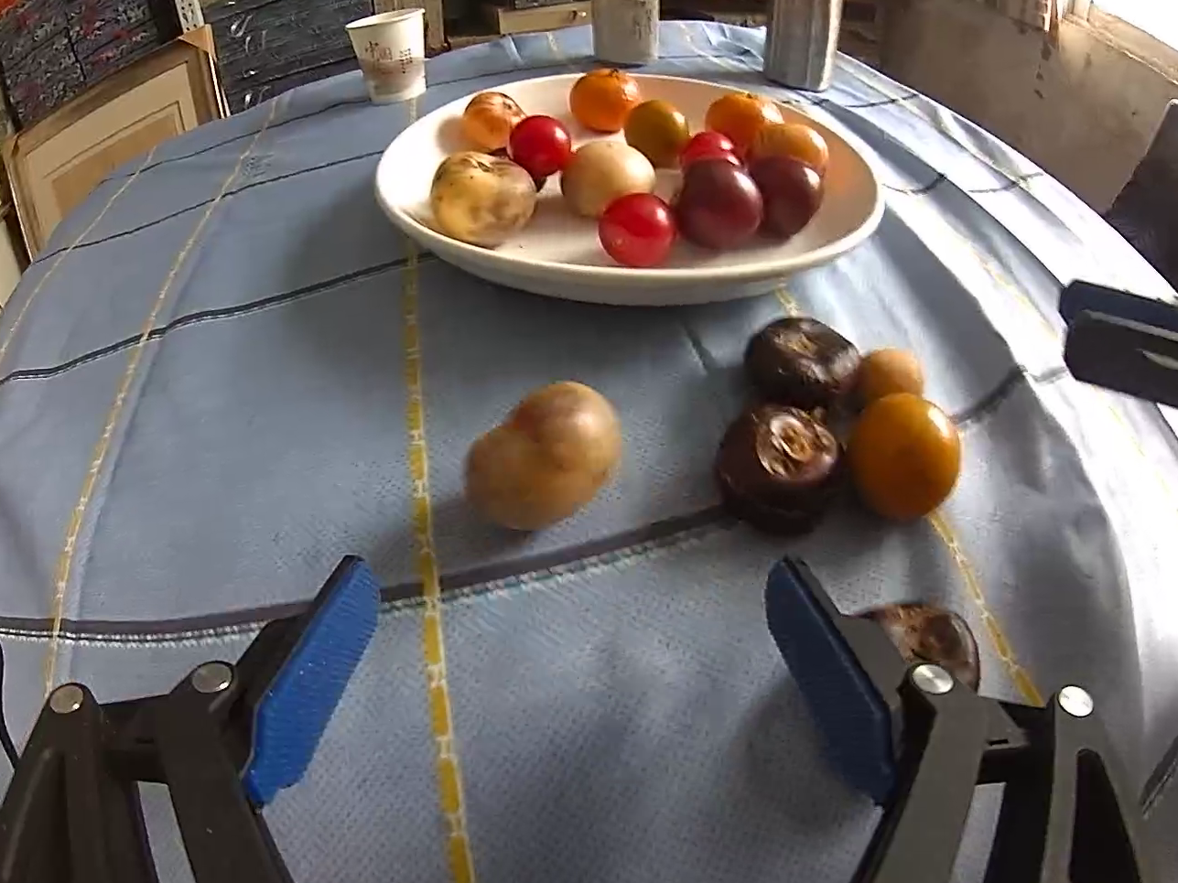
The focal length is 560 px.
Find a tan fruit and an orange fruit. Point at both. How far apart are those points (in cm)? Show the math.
Tan fruit: at (546, 455), depth ≈ 13.7 cm
Orange fruit: at (903, 455), depth ≈ 13.6 cm
Gap across the image ≈ 9.8 cm
Depth gap = 13.7 - 13.6 = 0.1 cm
Straight-line distance = √(gap across the image² + depth gap²) = √(9.8² + 0.1²) = 9.8 cm
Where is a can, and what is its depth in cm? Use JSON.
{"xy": [626, 20], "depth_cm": 43.3}
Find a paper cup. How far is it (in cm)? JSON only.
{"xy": [391, 57], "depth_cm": 40.5}
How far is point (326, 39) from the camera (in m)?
1.01
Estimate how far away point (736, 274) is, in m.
0.18
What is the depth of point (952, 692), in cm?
6.1
